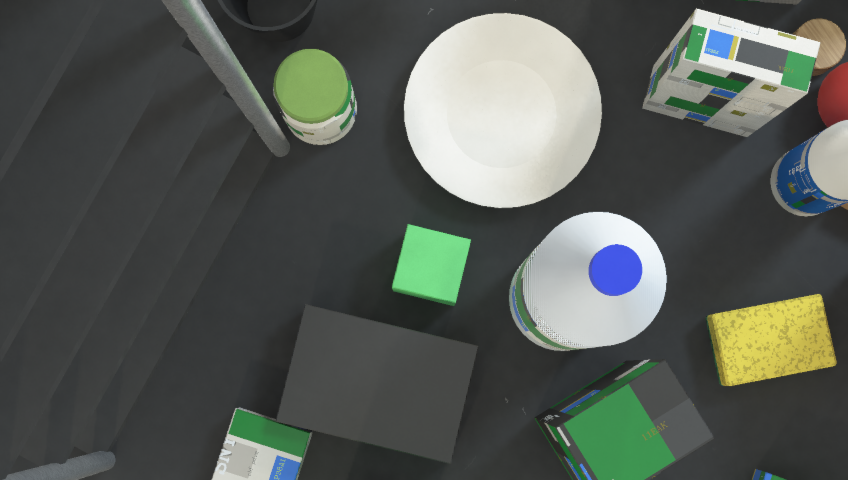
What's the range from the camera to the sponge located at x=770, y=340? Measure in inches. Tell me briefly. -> Roughly 40.2 inches.
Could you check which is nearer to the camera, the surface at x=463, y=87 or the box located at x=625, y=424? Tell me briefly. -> the box located at x=625, y=424
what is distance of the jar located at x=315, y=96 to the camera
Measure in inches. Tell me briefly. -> The jar located at x=315, y=96 sits about 38.2 inches away.
